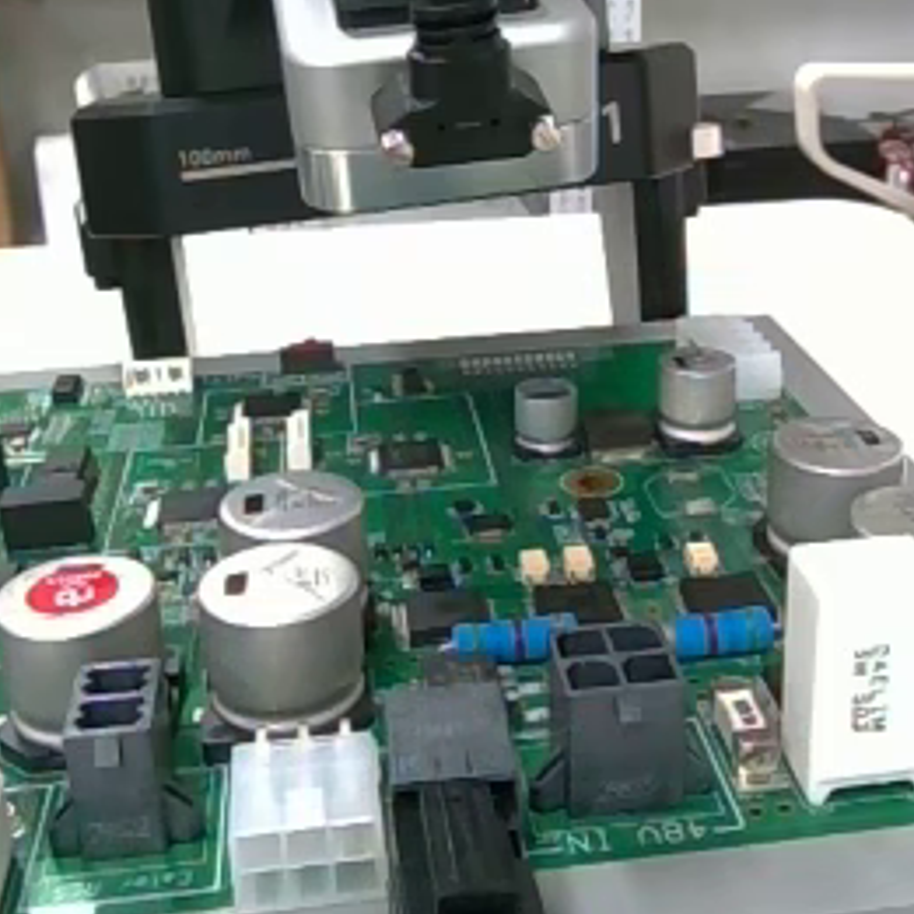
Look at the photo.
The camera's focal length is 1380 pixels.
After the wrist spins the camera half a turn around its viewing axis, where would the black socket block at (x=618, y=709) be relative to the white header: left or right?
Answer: Left
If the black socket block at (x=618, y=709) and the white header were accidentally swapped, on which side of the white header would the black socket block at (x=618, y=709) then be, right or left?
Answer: Left
